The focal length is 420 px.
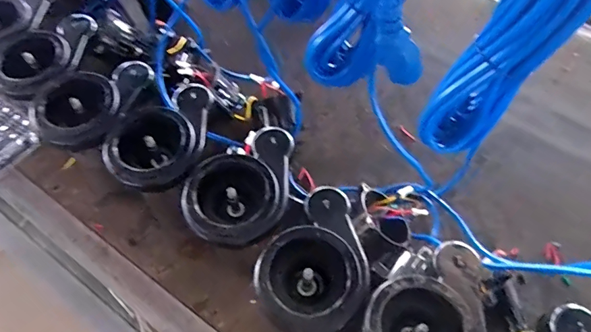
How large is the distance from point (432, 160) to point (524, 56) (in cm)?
43.9

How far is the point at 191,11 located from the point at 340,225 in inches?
23.09

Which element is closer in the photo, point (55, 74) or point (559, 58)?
point (55, 74)

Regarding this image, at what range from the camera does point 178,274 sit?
0.639 metres

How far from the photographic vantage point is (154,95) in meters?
0.656

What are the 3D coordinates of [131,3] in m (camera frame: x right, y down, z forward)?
(-0.375, -0.372, 0.969)

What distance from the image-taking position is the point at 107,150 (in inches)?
20.99

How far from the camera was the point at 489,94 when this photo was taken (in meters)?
0.330

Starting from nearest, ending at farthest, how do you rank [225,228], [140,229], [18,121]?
[225,228], [140,229], [18,121]

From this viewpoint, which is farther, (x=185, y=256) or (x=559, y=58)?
(x=559, y=58)

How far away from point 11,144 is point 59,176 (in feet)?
0.330

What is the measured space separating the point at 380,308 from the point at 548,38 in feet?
0.948

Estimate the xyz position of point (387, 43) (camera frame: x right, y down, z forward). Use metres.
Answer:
(0.056, -0.074, 0.256)

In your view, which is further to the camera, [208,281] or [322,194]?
[208,281]

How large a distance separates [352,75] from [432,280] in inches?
9.23

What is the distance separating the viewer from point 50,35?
645 millimetres

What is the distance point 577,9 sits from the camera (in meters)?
0.263

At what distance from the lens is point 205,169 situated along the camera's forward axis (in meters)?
0.526

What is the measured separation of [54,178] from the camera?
2.408 feet

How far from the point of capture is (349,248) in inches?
18.60

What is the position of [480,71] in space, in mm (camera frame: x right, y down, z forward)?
(138, -70, 317)

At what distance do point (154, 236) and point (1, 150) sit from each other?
32.8cm

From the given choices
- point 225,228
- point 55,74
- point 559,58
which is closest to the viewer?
point 225,228
